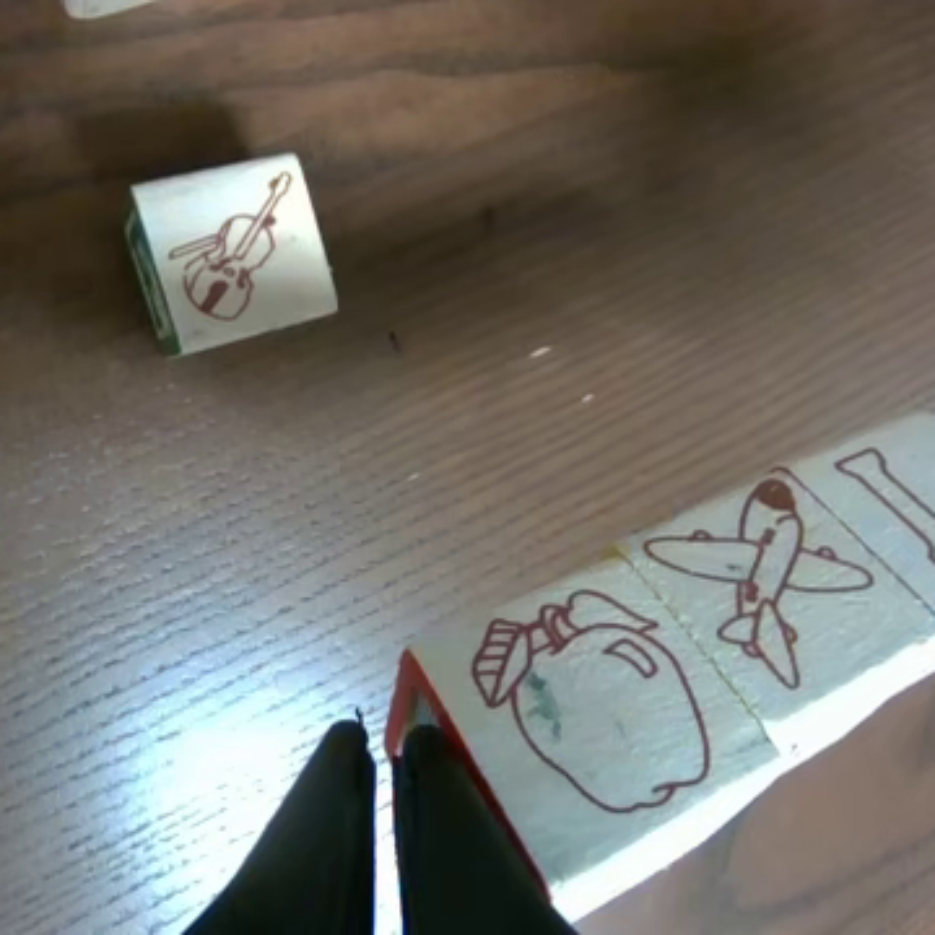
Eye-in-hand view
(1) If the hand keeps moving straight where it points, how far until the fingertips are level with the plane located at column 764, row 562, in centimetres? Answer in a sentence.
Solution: Measured along the approach axis, the fingertips are short of the plane located at column 764, row 562 by 1.6 cm.
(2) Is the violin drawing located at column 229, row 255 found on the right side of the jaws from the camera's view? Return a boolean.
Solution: False
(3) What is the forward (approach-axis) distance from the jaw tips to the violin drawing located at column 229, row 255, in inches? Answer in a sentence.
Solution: Depth-wise, along the approach, the violin drawing located at column 229, row 255 lies in front of the fingers by 3.1 in.
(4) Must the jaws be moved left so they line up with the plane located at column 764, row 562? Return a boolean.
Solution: False
